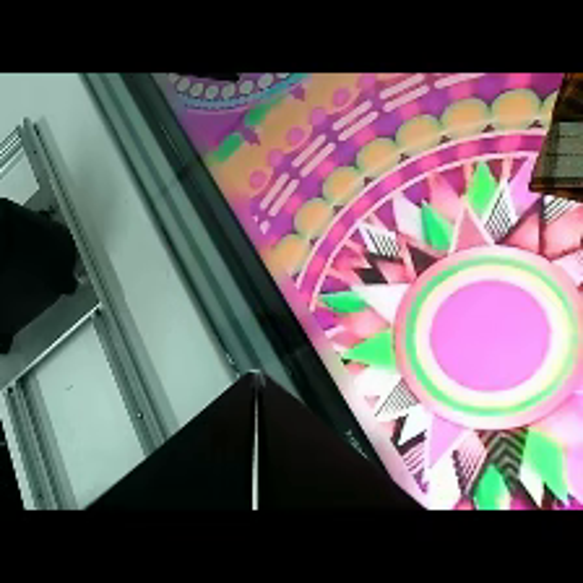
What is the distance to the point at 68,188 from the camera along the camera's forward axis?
70.4cm

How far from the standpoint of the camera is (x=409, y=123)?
48.2cm

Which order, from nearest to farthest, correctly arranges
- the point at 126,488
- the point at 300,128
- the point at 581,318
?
the point at 126,488 < the point at 581,318 < the point at 300,128

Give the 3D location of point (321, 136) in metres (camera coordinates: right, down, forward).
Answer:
(0.060, -0.165, 0.527)

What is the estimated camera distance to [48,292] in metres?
0.630

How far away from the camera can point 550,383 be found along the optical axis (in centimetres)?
38.0

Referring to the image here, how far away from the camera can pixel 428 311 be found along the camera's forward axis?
0.432 metres

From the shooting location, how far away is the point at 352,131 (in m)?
0.510

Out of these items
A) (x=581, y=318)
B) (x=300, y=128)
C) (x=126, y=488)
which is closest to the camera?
(x=126, y=488)

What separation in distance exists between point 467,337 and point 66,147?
1.777 ft

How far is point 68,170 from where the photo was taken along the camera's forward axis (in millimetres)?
715

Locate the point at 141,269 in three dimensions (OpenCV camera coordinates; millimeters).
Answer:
(-113, -56, 607)

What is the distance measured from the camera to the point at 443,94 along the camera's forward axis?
0.473 metres

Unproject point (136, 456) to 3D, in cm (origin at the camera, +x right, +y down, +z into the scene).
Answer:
(-10.6, 12.0, 54.0)

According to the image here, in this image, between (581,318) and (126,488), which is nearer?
(126,488)

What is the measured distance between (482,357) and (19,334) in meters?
0.488

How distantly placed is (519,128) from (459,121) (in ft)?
0.148

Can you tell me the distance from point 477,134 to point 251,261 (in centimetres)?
20.9

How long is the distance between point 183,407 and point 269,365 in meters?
0.092

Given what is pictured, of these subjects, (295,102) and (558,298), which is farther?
(295,102)

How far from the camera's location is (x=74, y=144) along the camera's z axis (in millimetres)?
724

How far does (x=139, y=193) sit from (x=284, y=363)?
274 millimetres

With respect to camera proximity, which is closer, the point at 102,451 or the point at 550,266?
the point at 550,266
